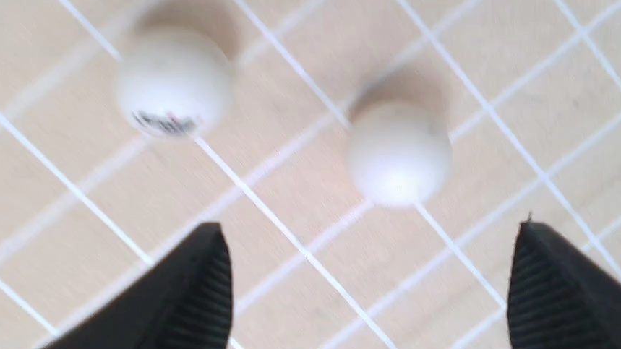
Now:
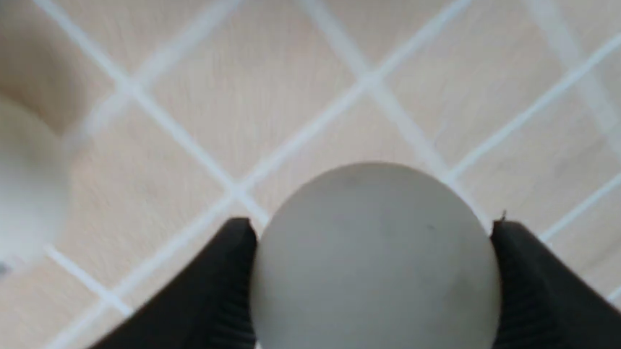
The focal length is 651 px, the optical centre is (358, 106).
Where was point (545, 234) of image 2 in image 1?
[570, 159]
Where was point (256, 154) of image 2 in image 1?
[348, 83]
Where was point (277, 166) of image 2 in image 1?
[363, 94]
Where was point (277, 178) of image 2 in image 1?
[363, 103]
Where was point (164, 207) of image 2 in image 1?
[282, 122]
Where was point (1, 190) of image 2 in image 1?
[192, 75]
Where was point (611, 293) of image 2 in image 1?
out of view
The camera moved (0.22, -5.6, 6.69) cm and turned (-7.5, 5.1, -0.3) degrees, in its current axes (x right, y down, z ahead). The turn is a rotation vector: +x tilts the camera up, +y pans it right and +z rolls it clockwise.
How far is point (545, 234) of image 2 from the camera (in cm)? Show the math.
In image 1: (570, 159)
Lens distortion: small
Without the rotation = (570, 159) rotated by (7.5, -5.1, 0.3) degrees = (507, 74)
Disparity in y = 74 - 234 = -160 px
Pixels from centre = 74 - 106 = -32 px
Depth = (focal length * move down - pixels from centre * move ahead) / disparity = (651 * (-5.6) - (-32) * 6.69) / (-160) = (-3645.6 - (-214.08)) / (-160) = -3431.52 / (-160) = 21.4 cm
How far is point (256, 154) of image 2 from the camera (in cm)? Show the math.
In image 1: (348, 83)
Lens distortion: small
Without the rotation = (348, 83) rotated by (7.5, -5.1, 0.3) degrees = (290, -4)
Disparity in y = -4 - 154 = -158 px
Pixels from centre = -4 - 106 = -110 px
Depth = (focal length * move down - pixels from centre * move ahead) / disparity = (651 * (-5.6) - (-110) * 6.69) / (-158) = (-3645.6 - (-735.9)) / (-158) = -2909.7 / (-158) = 18.4 cm
